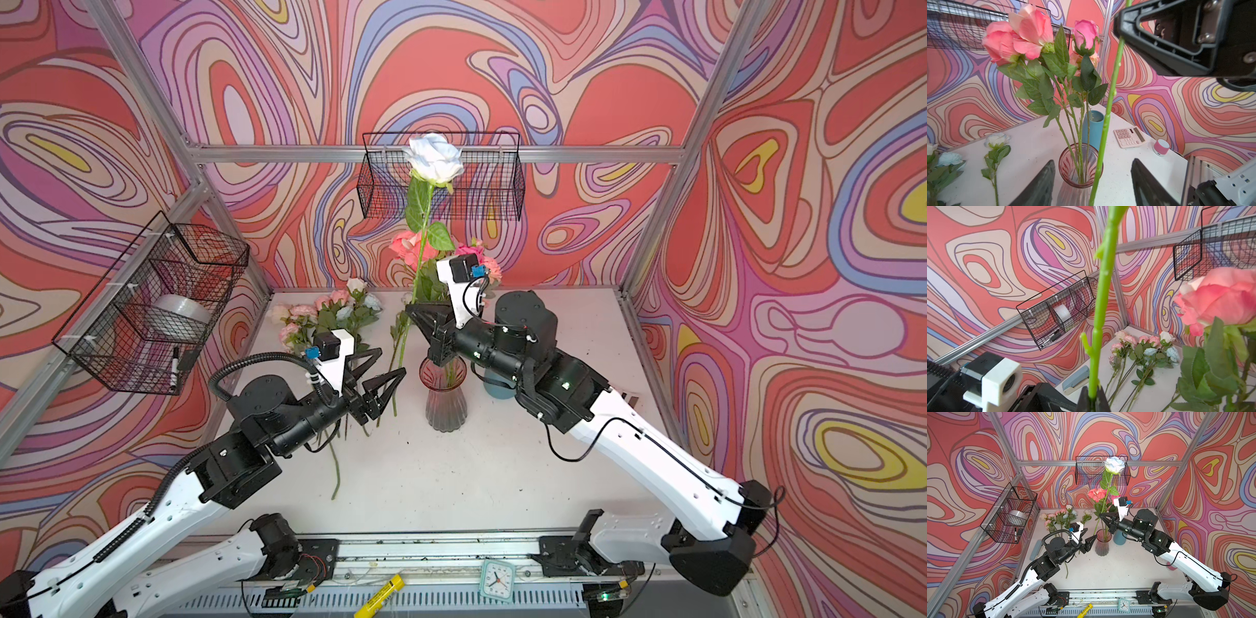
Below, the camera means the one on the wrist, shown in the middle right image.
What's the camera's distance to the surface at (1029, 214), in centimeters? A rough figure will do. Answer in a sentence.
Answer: The surface at (1029, 214) sits 56 centimeters from the camera.
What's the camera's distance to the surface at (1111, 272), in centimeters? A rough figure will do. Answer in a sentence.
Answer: The surface at (1111, 272) sits 6 centimeters from the camera.
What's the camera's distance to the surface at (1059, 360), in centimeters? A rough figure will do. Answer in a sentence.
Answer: The surface at (1059, 360) sits 75 centimeters from the camera.
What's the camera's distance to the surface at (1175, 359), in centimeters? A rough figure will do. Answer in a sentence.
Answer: The surface at (1175, 359) sits 58 centimeters from the camera.
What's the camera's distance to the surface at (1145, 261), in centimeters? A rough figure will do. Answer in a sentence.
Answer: The surface at (1145, 261) sits 66 centimeters from the camera.
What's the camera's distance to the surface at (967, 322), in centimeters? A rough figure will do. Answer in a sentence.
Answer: The surface at (967, 322) sits 51 centimeters from the camera.
